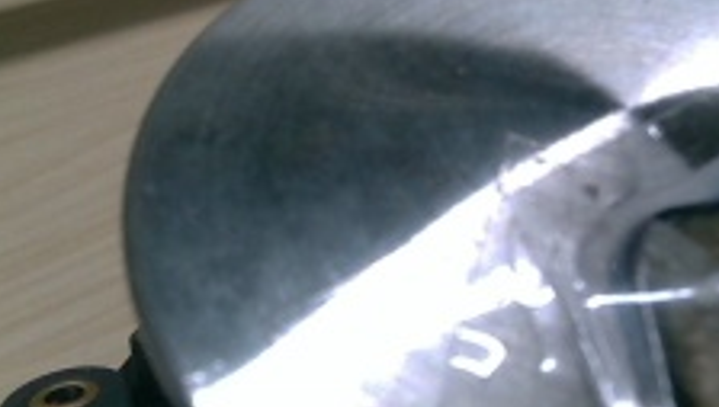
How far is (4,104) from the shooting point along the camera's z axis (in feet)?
0.92

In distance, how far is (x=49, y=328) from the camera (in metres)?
0.20

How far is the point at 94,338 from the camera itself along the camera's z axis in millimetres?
198

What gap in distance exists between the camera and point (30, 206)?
239 mm

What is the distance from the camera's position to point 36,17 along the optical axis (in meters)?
0.32

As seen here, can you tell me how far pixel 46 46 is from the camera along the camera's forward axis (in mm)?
304

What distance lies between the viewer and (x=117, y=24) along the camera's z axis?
314mm

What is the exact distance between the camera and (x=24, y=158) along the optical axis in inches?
10.10

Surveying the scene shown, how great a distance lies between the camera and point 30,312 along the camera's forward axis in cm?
20.7
